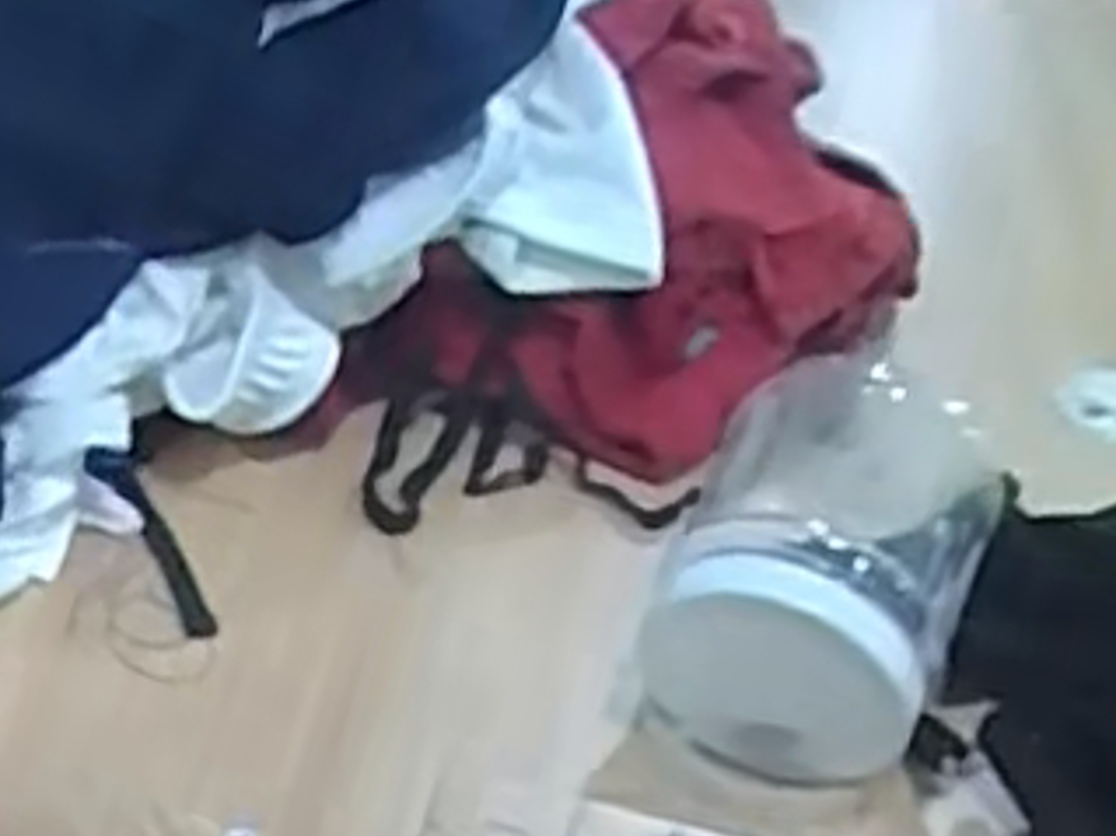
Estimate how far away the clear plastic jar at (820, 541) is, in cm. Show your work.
Endpoints: (898, 368), (710, 758)
Actual size ~ 15.2 cm
Size in the image = sqrt((898 - 710)**2 + (758 - 368)**2) = 433 px
Focal length ~ 1970 px
Distance from the camera = focal length * actual size / size in the image = 1970 * 15.2 / 433 = 69.2 cm
